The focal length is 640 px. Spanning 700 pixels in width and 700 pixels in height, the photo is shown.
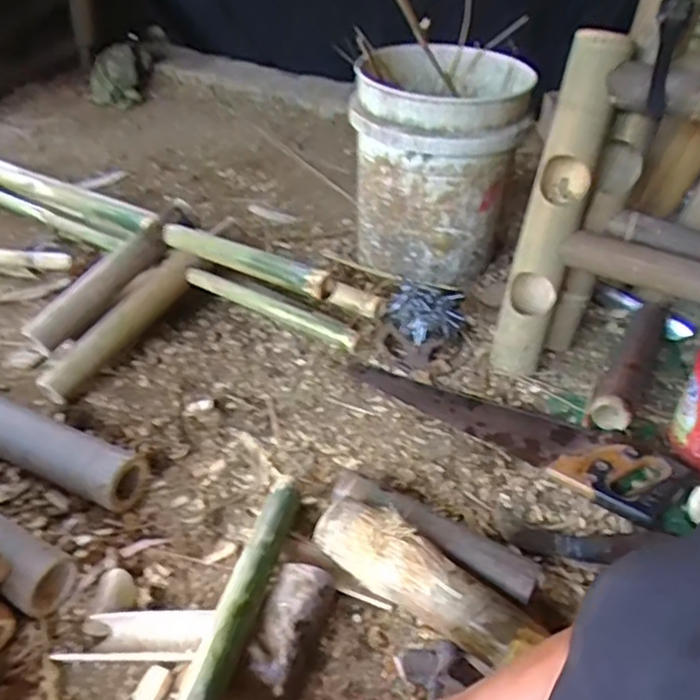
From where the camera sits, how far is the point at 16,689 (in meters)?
0.683

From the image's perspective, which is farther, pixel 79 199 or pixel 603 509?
pixel 79 199

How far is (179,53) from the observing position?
82.52 inches

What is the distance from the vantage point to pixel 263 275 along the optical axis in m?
0.973

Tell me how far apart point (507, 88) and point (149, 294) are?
707mm

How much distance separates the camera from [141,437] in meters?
0.944

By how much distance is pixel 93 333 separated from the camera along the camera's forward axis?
1.055 metres

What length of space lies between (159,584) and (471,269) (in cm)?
72.8

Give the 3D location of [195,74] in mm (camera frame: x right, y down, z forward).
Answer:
(-483, -863, 2011)

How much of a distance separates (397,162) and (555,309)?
0.344 m

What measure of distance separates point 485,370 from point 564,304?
160 mm

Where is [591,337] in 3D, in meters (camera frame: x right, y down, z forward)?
(0.410, -0.021, 1.090)

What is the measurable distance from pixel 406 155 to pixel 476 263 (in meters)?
0.249

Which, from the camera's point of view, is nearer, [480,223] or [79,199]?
[480,223]

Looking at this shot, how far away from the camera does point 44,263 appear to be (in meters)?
1.158

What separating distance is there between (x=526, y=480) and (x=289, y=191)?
93.9 centimetres

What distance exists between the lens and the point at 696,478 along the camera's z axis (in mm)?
843

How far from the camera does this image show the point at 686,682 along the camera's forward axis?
0.700 ft

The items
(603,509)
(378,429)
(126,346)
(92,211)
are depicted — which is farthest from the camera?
(92,211)

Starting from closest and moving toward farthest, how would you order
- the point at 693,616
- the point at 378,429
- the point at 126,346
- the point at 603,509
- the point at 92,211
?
1. the point at 693,616
2. the point at 603,509
3. the point at 378,429
4. the point at 126,346
5. the point at 92,211

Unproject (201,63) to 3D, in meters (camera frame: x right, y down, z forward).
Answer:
(-0.474, -0.917, 2.053)

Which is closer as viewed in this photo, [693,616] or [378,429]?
[693,616]

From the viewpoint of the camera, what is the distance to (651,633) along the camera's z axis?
0.230 m
